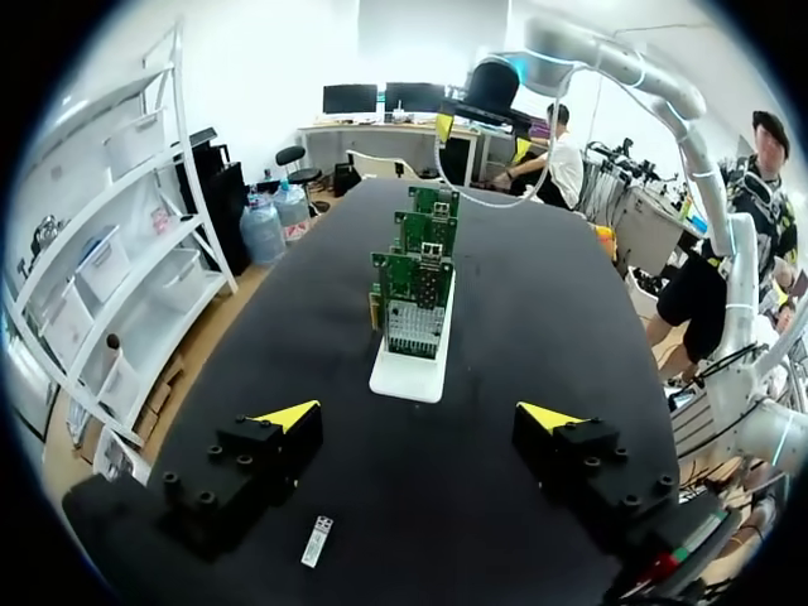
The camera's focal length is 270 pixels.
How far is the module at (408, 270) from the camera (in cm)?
20.9
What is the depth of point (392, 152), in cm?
268.9
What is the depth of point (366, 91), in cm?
207.2
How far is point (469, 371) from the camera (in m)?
0.302
